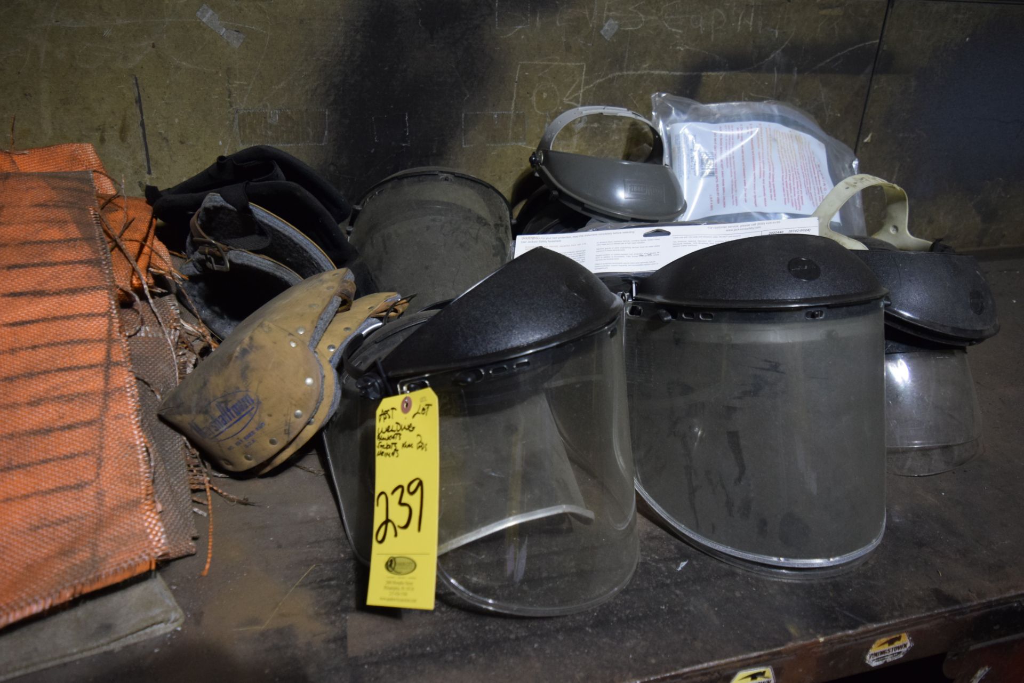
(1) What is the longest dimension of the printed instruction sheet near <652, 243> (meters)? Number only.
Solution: 0.304
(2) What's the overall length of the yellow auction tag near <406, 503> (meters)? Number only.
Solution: 0.146
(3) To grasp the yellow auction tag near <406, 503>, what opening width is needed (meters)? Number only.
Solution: 0.042
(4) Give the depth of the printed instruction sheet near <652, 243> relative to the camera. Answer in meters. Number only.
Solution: 0.809
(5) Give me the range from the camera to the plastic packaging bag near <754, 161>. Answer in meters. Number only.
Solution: 1.058
